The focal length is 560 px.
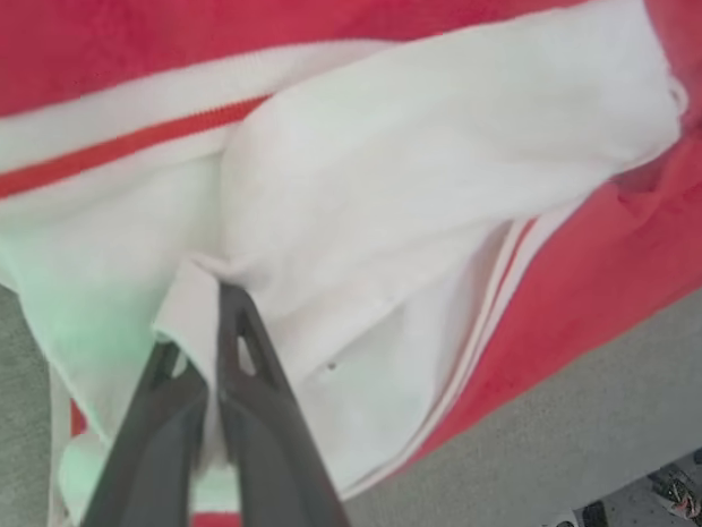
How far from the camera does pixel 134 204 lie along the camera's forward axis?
0.12 metres

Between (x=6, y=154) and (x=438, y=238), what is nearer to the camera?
(x=6, y=154)

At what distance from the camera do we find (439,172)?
0.14 meters

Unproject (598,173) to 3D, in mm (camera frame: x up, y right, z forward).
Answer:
(24, 64, 163)

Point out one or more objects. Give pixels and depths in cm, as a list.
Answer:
- white sleeve (405, 159): 13.7 cm

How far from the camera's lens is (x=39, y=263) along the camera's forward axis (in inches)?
4.25

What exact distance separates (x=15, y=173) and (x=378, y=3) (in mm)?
93

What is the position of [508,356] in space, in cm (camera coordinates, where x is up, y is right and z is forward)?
(-2.7, 4.5, 18.4)

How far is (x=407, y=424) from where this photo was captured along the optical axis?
0.16 metres

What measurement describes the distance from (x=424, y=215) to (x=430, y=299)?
0.03 metres

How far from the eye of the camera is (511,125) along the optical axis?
148 millimetres

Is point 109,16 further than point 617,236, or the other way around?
point 617,236

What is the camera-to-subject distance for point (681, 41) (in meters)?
0.17

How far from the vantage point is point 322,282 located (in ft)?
0.44

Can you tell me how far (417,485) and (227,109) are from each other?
14.2cm

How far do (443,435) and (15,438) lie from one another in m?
0.12

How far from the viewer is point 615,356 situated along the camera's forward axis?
21.1 cm
